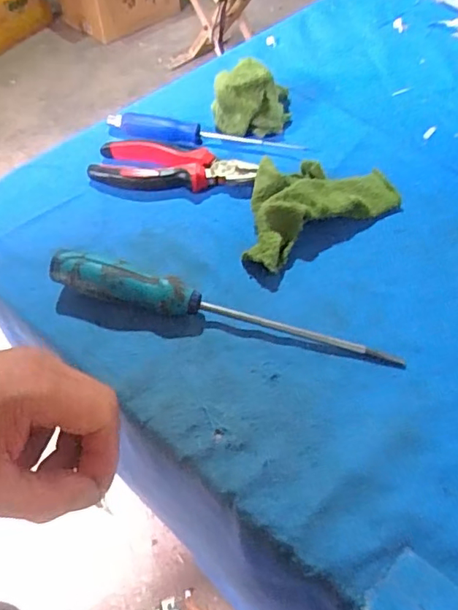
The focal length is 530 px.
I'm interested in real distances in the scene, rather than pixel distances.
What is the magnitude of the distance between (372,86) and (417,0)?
0.767ft

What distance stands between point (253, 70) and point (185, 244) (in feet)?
0.63

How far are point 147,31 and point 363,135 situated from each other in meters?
1.72

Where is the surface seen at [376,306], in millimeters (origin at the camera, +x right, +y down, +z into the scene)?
(109, 1, 393)

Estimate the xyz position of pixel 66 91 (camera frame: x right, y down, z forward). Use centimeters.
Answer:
(-53.4, -70.1, 176.5)

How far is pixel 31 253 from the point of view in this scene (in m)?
0.42

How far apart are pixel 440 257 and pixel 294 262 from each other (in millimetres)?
117

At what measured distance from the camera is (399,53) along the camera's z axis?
2.052 ft

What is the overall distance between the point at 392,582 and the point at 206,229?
285 millimetres

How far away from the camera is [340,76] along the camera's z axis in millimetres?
591

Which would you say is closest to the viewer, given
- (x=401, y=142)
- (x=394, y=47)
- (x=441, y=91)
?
(x=401, y=142)

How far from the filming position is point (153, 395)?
13.62 inches

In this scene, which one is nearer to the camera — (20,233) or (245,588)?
(245,588)

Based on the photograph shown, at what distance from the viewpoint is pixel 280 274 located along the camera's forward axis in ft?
1.34

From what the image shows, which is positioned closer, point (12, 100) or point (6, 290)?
point (6, 290)

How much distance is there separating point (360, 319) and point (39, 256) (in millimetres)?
249

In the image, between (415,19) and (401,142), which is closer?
(401,142)

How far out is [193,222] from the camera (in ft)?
1.47

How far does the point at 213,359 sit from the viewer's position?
364 millimetres

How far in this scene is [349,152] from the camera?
505 millimetres

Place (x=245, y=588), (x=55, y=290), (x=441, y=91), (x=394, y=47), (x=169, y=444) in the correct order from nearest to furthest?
(x=169, y=444)
(x=245, y=588)
(x=55, y=290)
(x=441, y=91)
(x=394, y=47)

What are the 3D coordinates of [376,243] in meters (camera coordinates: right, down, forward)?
(0.120, -0.050, 0.432)

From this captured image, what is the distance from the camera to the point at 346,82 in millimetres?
580
